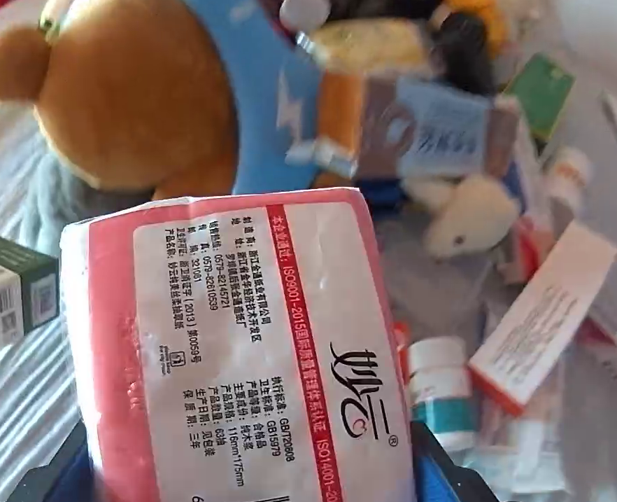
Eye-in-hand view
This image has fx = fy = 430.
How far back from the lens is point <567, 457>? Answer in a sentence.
The depth of point <567, 457> is 8.2 inches.
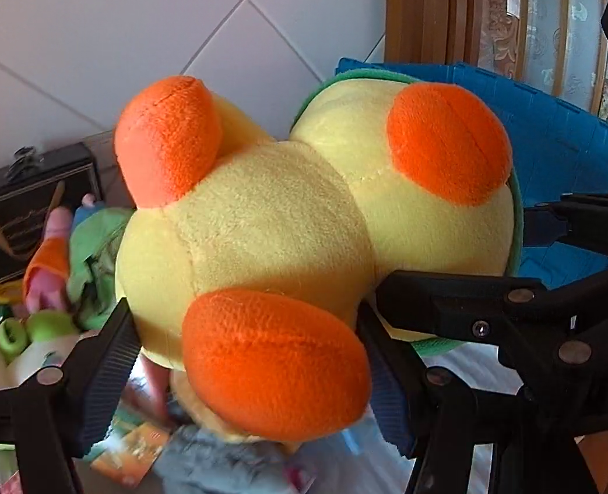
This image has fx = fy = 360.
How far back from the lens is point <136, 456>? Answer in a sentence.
The depth of point <136, 456> is 10.9 inches.
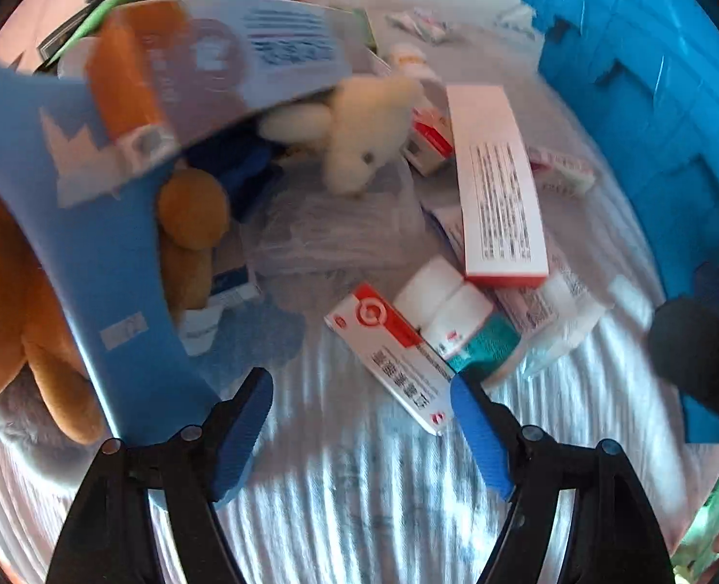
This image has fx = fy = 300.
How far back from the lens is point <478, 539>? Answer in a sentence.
The depth of point <478, 539> is 3.7 inches.
